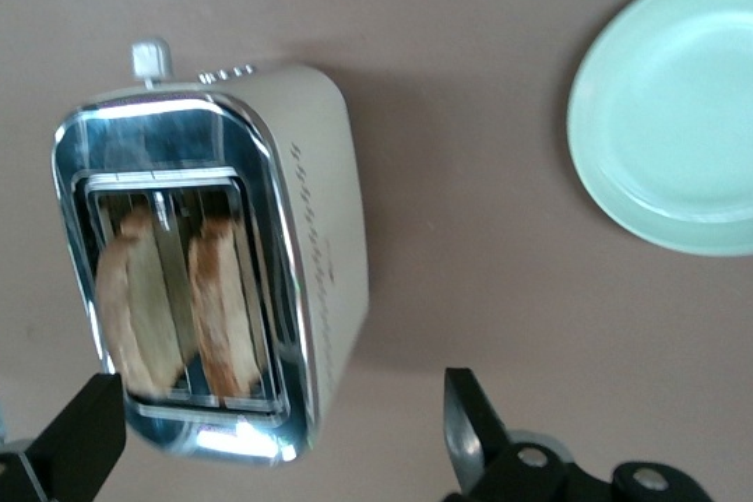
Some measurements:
Q: Is a small leftward camera yaw a good way to centre the toaster?
A: yes
Q: For someone facing the lens head-on, which arm, right or left, could reach the toaster without crossing their body?
A: right
